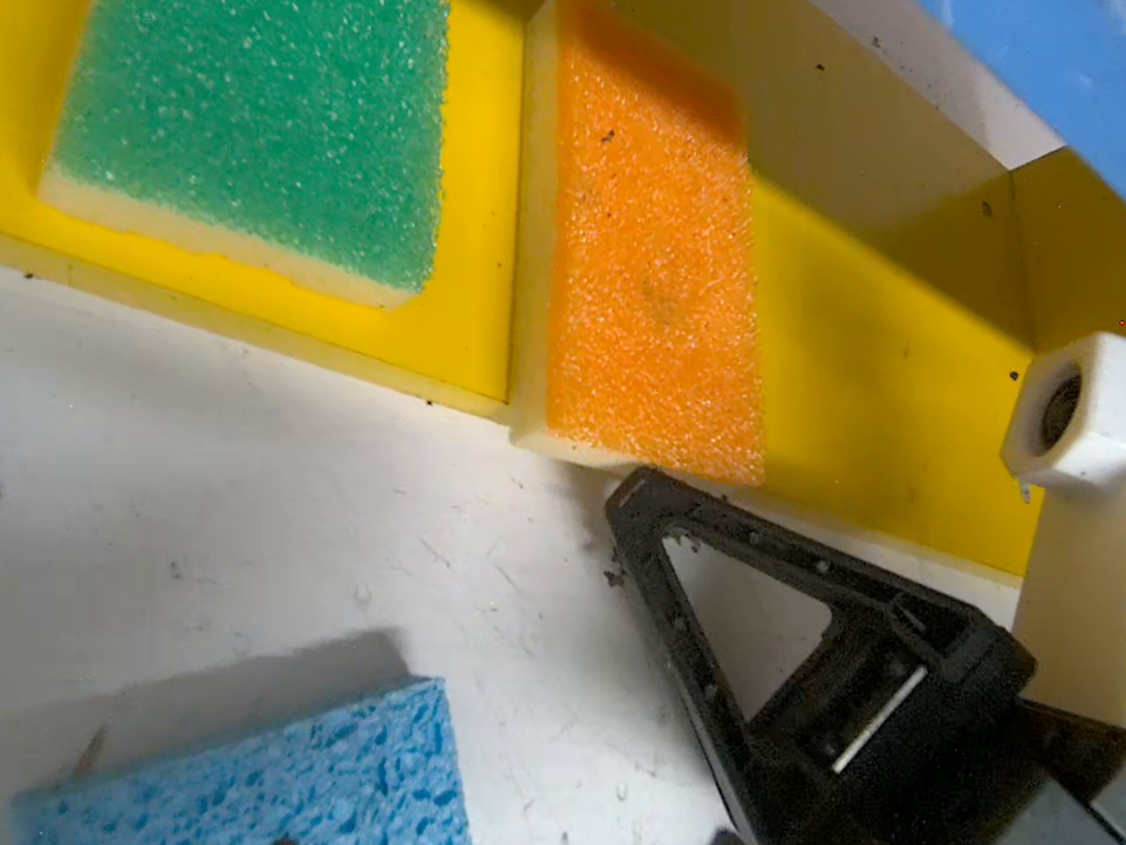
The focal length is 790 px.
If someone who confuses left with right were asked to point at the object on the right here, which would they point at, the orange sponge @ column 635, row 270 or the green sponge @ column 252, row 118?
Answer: the green sponge
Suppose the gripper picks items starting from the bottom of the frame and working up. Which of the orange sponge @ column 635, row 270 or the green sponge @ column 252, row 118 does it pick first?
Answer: the orange sponge
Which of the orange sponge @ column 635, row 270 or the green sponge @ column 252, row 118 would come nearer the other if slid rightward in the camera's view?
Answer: the green sponge
